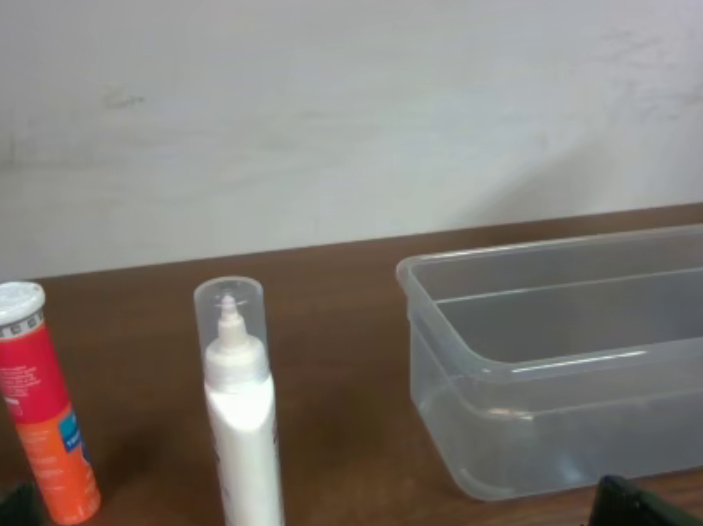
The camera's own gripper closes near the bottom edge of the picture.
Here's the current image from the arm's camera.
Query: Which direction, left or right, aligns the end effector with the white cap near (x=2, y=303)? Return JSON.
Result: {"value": "left"}
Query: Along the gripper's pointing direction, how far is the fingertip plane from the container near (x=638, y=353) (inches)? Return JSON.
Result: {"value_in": 6.4}
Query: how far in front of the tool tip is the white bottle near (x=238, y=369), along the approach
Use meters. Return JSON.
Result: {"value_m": 0.133}
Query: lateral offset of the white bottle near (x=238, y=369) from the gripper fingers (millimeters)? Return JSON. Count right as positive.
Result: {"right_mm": -35}
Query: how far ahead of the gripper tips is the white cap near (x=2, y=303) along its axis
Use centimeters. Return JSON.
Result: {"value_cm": 15.5}
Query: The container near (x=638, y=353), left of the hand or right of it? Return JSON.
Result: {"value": "right"}
